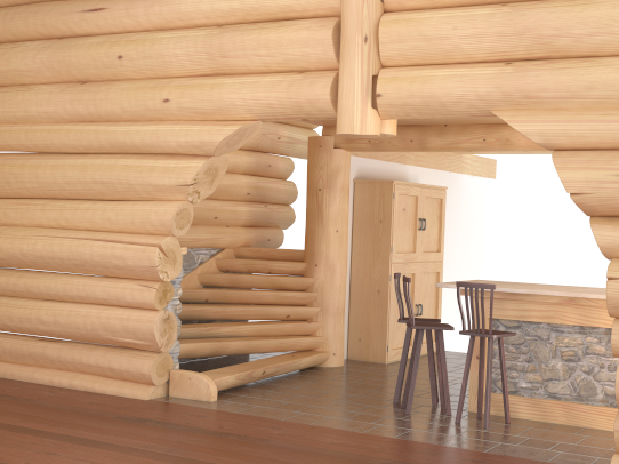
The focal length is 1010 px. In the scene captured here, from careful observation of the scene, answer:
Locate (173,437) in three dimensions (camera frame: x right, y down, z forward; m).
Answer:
(-1.13, 1.69, 8.33)

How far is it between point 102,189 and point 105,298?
1.14 m

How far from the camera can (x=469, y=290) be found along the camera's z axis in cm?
933

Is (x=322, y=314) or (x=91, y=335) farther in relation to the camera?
(x=322, y=314)

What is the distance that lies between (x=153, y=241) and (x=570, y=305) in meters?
4.07

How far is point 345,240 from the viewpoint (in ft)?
42.5

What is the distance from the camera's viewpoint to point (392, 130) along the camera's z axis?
9213 millimetres

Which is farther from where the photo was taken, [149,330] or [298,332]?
[298,332]

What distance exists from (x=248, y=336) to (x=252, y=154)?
275 centimetres

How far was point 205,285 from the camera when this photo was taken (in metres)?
12.8

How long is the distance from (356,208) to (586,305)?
4569 millimetres

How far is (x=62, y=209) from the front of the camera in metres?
10.7

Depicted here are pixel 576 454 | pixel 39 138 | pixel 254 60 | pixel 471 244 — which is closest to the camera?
pixel 576 454

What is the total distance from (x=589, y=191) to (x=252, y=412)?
379 cm

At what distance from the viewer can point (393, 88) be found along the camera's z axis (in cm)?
868

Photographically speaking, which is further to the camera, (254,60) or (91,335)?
(91,335)

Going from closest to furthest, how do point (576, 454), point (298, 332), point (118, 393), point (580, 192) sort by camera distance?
point (580, 192)
point (576, 454)
point (118, 393)
point (298, 332)

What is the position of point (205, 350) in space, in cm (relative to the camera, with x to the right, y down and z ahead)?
(-114, 129, 1098)

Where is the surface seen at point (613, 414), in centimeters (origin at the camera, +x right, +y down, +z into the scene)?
(280, 168, 939)

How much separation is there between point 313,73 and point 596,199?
111 inches

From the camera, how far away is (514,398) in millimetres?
9854

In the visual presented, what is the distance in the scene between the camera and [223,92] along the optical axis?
9.56m

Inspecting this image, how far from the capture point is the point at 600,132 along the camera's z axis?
7855 mm
